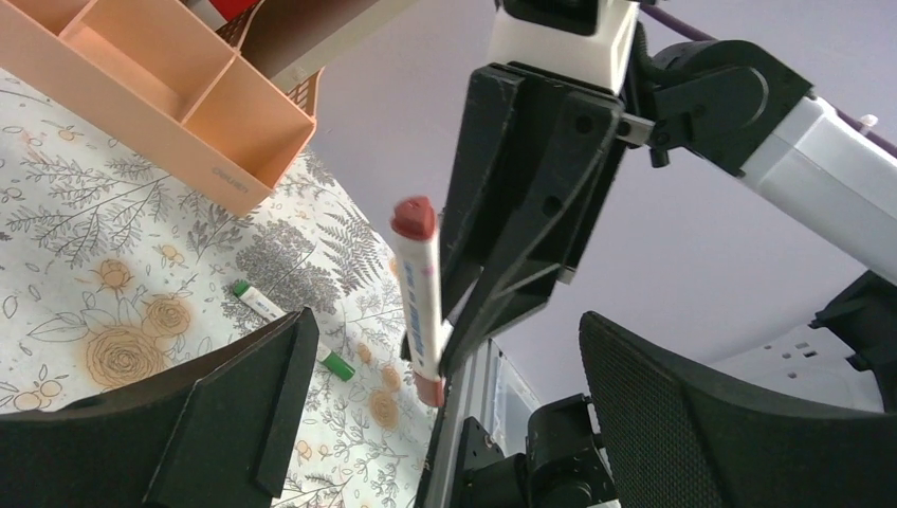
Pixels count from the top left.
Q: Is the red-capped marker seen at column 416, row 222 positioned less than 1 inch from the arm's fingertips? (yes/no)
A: no
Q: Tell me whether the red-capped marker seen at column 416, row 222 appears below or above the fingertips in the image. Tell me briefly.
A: The red-capped marker seen at column 416, row 222 appears above the fingertips in the image.
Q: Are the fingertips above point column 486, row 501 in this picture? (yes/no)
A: Yes.
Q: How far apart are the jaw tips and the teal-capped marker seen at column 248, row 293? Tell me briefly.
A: Around 9.7 inches, I'd say.
